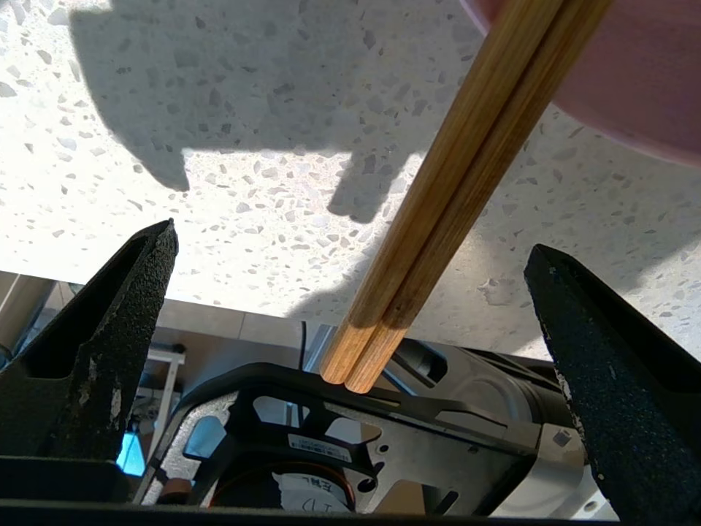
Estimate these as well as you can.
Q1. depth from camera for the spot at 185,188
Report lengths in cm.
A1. 13.6

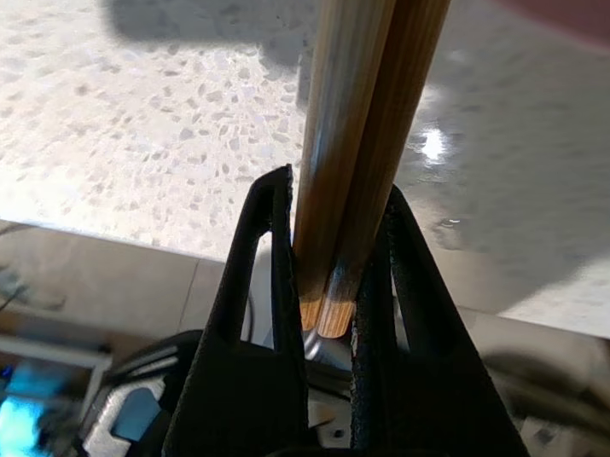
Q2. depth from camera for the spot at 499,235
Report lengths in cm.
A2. 20.0

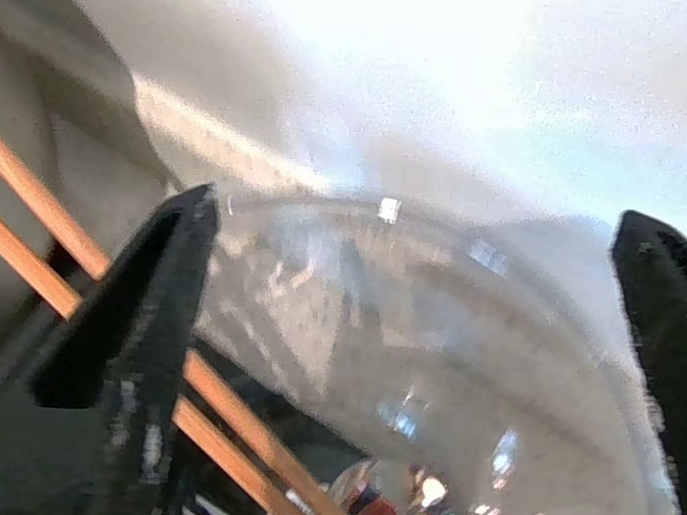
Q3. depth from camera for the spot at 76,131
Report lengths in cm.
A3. 36.1

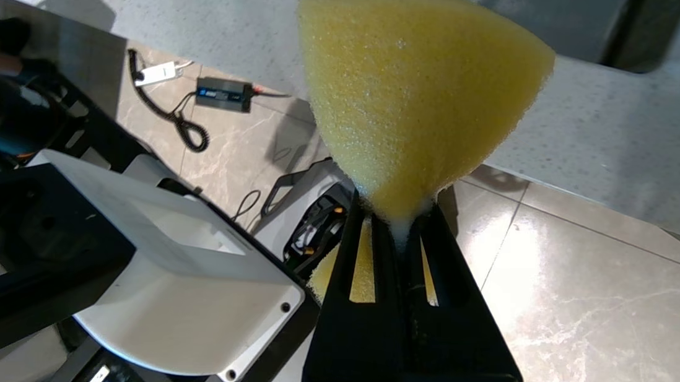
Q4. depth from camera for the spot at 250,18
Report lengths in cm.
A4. 43.5

